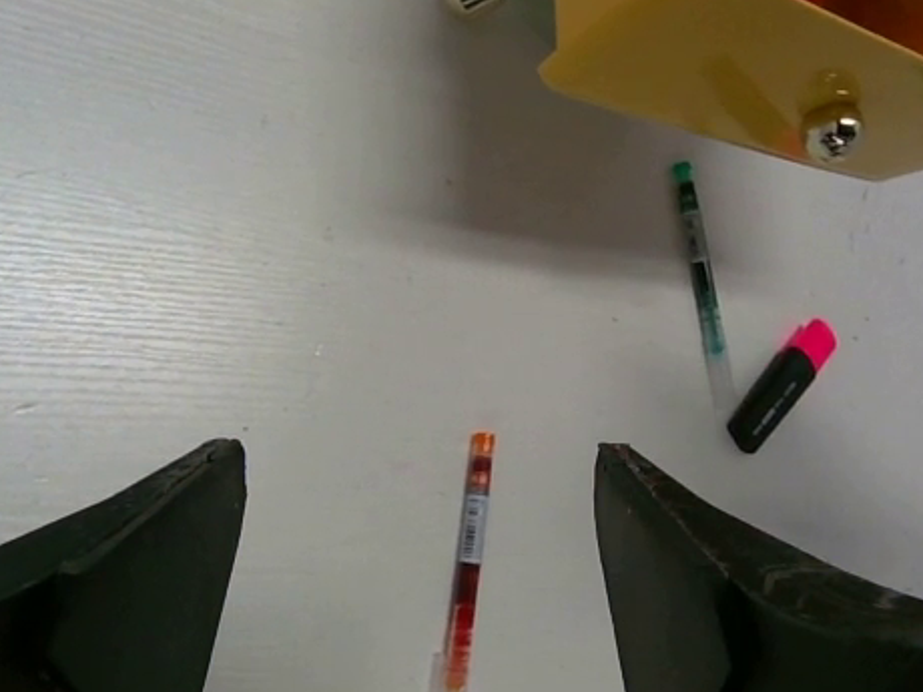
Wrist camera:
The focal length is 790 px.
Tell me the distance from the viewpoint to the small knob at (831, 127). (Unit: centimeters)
29.2
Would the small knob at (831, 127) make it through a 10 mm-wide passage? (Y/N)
N
